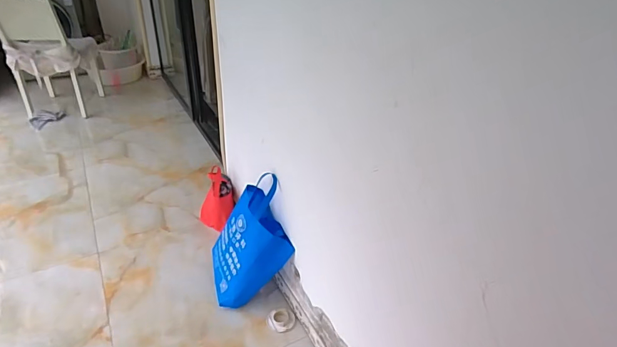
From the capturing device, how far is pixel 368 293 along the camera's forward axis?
106.4cm

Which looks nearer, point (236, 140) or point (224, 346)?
point (224, 346)

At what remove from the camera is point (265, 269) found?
139.9 centimetres

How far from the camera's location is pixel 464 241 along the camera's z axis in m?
0.69

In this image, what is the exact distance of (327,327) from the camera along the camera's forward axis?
128.1cm

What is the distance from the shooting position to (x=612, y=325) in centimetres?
50.3

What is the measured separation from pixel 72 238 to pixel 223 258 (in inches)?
27.93

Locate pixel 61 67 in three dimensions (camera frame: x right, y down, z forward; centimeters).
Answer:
(-145.6, -62.4, 236.7)

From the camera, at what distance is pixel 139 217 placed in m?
1.86

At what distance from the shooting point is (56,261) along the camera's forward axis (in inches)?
61.23

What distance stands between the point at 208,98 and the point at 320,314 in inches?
67.21

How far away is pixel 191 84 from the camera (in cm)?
245.5

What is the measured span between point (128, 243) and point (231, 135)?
634mm

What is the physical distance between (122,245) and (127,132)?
1.01 metres

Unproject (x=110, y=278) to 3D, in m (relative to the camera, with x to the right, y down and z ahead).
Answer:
(-0.766, 0.405, 1.555)

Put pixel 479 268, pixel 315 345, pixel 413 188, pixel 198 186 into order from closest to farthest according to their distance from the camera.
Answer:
1. pixel 479 268
2. pixel 413 188
3. pixel 315 345
4. pixel 198 186

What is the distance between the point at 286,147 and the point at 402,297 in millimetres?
563

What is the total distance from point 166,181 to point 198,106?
0.64 meters

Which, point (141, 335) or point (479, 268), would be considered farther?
point (141, 335)

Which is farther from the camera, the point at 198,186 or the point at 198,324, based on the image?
the point at 198,186

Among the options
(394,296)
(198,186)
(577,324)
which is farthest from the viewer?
(198,186)

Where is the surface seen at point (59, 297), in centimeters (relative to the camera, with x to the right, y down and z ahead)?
(-87.9, 43.9, 142.2)

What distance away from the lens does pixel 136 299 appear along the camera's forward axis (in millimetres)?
1484
